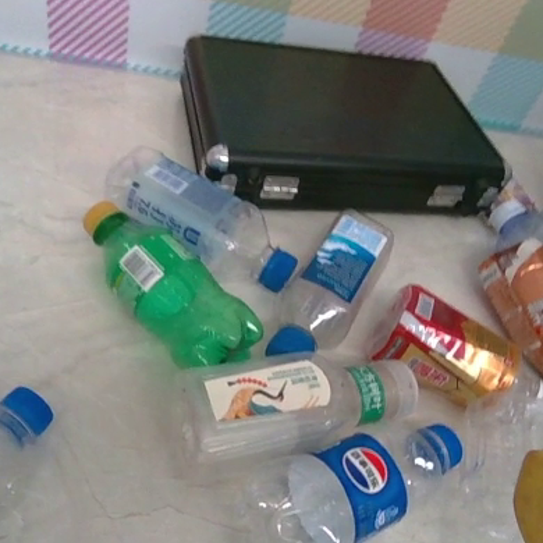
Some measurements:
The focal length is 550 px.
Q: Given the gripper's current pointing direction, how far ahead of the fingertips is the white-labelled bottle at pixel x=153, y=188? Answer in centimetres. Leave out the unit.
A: 34
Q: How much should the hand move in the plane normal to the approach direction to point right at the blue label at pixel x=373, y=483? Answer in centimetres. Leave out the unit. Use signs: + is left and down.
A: [-7, 16]
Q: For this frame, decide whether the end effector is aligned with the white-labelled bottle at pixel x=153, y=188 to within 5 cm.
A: no
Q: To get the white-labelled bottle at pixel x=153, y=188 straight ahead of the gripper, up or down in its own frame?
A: down
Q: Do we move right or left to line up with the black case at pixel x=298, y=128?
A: right
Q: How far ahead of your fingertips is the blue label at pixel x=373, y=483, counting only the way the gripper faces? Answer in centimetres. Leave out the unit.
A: 15
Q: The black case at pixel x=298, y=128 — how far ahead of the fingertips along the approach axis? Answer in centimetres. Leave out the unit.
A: 43
